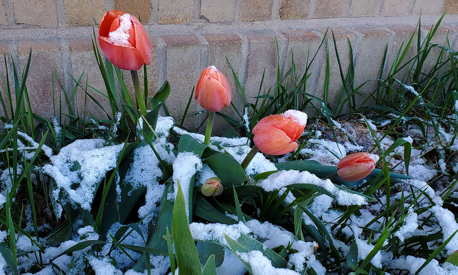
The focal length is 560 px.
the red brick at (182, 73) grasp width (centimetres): 5
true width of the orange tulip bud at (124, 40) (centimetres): 6
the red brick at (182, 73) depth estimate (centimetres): 87
